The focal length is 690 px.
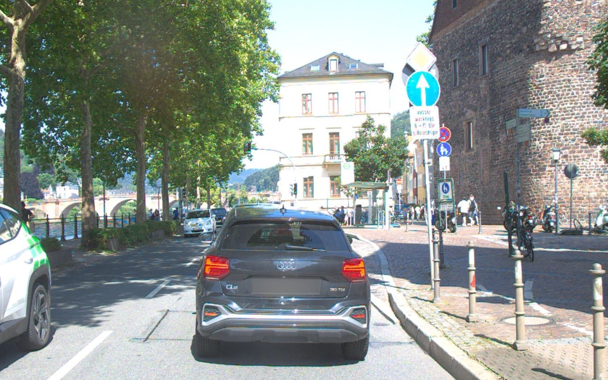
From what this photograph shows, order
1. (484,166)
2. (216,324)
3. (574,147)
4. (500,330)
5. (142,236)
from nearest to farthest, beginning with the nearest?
(216,324), (500,330), (142,236), (574,147), (484,166)

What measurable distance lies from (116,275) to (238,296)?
10533mm

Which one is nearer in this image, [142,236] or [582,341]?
[582,341]

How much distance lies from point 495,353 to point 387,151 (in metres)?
37.2

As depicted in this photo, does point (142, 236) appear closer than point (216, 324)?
No

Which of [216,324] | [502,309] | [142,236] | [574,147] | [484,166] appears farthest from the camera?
[484,166]

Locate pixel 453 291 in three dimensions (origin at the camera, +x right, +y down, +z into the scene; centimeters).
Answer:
(228, 148, 1050)

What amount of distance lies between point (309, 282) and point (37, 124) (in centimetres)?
2895

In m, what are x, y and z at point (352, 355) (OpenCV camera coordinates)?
(0.47, 1.52, 6.59)

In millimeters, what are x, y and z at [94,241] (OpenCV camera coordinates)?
(-8216, 1926, 26464)

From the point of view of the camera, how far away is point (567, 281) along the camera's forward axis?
11511 mm

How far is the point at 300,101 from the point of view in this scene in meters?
69.4

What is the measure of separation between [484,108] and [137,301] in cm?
3989

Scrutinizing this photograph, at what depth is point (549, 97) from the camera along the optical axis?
133ft

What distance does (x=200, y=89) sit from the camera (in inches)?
1640

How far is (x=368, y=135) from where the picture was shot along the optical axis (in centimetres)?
4469

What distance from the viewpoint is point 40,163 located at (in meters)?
39.6

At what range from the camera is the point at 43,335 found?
7.75 metres

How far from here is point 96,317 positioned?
31.1ft

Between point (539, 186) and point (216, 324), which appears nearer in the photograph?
point (216, 324)

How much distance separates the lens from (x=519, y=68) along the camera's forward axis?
1668 inches

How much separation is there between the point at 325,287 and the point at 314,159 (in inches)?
2480

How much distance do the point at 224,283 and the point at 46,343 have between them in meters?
2.77
